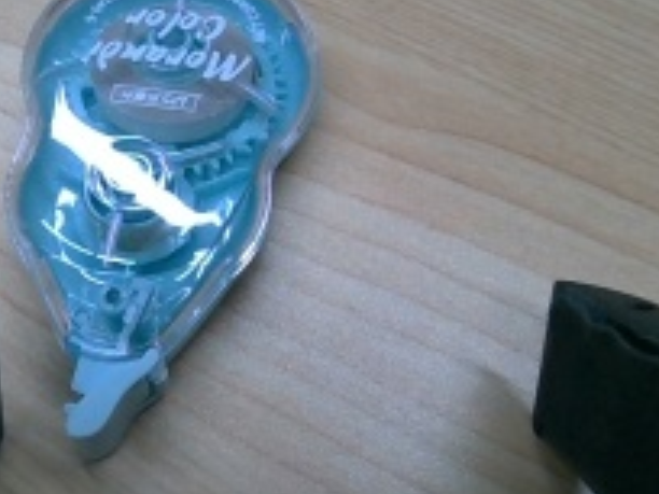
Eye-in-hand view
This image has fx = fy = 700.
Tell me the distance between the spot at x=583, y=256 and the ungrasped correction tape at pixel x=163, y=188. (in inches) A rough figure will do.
Approx. 3in.
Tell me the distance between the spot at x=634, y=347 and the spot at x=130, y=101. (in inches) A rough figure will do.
Approx. 3in.
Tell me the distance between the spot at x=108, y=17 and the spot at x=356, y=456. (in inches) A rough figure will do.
Approx. 3in.
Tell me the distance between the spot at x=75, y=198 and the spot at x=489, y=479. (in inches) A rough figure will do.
Approx. 3in.
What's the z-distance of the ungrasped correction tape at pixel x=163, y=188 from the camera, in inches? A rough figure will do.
Approx. 4in.
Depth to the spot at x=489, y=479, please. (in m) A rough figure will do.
Approx. 0.10m.
